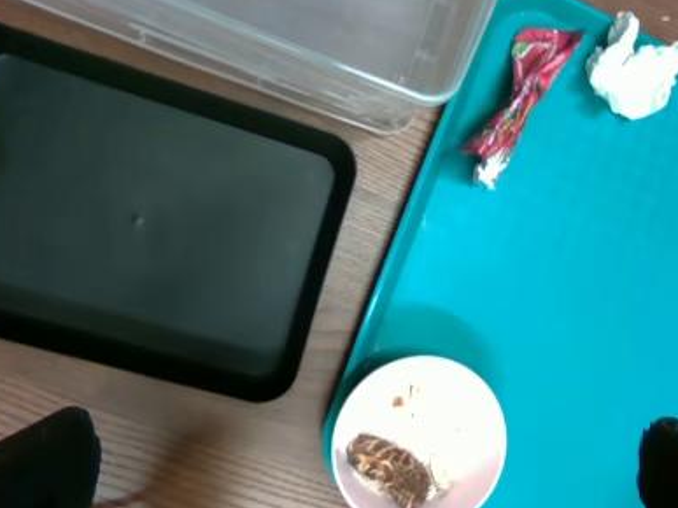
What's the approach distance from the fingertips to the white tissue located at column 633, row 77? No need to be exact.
Still 15 inches.

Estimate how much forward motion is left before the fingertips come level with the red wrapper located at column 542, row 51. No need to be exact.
15 inches or so.

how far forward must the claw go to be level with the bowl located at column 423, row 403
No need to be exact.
10 inches or so.

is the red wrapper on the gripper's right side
yes

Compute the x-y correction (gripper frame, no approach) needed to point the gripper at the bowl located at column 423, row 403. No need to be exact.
The sideways and vertical offset from the gripper's axis to the bowl located at column 423, row 403 is 1 inch to the right and 8 inches down.

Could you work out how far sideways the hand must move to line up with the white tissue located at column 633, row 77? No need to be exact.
8 inches to the right to line up with the white tissue located at column 633, row 77.

